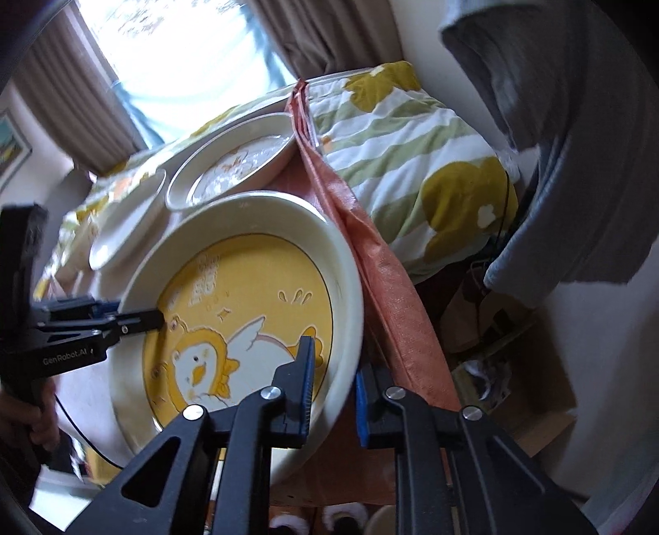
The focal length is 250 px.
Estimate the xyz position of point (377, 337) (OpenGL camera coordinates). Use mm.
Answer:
(21, -26, -113)

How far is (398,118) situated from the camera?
50.8 cm

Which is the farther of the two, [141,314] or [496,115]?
[141,314]

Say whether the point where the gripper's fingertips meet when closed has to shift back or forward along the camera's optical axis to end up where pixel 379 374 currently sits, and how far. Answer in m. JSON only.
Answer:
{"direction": "back", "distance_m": 0.041}

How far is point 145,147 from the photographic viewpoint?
1.188 meters

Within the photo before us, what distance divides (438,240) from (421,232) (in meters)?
0.033

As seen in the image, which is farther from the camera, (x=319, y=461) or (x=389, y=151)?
(x=389, y=151)

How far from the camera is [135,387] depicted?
141 millimetres

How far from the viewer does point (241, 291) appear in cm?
16.0

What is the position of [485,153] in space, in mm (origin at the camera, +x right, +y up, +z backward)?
(304, 250, -382)

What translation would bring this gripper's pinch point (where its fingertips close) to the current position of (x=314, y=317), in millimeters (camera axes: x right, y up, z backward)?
(-10, 17, -6)

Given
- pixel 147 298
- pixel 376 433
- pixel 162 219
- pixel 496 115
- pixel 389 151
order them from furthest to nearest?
pixel 389 151 > pixel 162 219 > pixel 147 298 > pixel 496 115 > pixel 376 433

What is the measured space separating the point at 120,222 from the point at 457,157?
62.3 centimetres

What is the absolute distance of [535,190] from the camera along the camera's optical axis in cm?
29.3

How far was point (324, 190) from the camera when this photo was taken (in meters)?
0.150

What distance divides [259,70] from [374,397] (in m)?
1.624

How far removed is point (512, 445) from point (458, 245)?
420 millimetres

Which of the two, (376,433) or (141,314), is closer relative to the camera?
(376,433)

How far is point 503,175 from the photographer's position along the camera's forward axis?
378 millimetres

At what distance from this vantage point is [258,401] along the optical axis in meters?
0.073

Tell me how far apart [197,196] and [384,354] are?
277 mm

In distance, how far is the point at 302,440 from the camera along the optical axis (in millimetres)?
65

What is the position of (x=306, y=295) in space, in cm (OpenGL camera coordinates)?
(-1.4, -0.8, -14.4)

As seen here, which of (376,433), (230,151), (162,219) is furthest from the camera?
(230,151)

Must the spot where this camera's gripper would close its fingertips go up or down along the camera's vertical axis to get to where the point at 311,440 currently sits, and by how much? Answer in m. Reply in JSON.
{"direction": "down", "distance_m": 0.023}

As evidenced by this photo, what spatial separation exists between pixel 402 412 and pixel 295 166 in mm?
202

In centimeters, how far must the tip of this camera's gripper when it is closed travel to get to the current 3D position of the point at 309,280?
4.3
